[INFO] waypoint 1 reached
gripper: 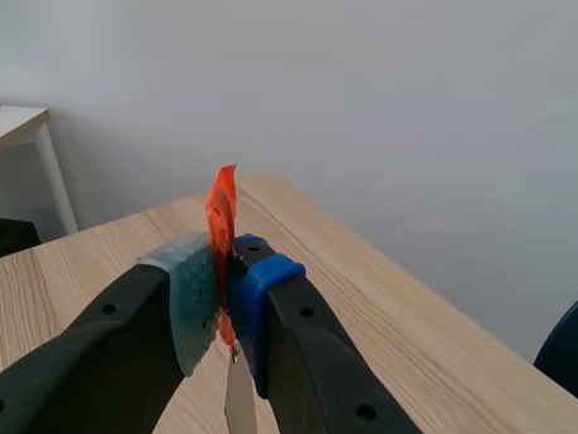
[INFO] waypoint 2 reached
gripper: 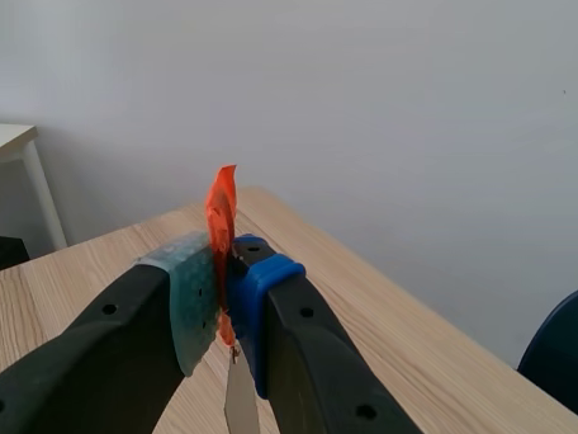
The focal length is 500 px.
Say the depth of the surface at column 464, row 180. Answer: 0.988 metres.
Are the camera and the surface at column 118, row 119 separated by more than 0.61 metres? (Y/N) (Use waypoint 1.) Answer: Y.
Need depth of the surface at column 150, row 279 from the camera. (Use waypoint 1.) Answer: 0.097 metres.
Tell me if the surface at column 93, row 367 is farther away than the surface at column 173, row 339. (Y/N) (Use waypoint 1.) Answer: N.
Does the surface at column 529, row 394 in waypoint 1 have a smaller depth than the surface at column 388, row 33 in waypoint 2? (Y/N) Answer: Y.
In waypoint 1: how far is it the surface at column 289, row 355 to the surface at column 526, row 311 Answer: 1.167 metres.
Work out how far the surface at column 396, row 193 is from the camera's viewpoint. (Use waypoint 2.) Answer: 1.040 metres.
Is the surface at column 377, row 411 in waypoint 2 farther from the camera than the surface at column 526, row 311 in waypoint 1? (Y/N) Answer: N.
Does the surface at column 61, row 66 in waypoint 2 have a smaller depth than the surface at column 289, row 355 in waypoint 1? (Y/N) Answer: N.
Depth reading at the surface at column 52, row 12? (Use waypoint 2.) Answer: 0.989 metres.
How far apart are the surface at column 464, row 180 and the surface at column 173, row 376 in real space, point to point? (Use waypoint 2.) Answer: 0.963 metres.
